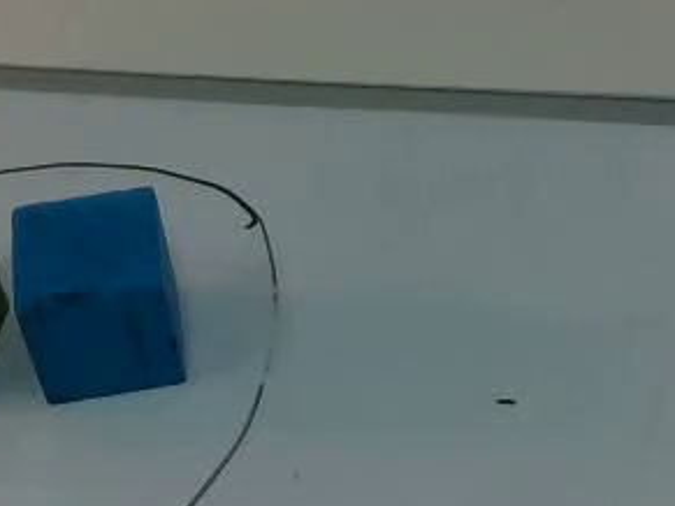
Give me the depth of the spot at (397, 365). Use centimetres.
The depth of the spot at (397, 365) is 50.3 cm.
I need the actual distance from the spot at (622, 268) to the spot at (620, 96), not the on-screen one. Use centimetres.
Between the spot at (622, 268) and the spot at (620, 96), the distance is 10.3 cm.
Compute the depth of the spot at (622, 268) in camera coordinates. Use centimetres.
From where the picture was taken, the spot at (622, 268) is about 53.1 cm away.
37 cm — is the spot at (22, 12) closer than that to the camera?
No.
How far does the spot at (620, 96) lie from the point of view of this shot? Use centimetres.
The estimated depth of the spot at (620, 96) from the camera is 60.4 cm.
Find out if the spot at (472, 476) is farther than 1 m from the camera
No.
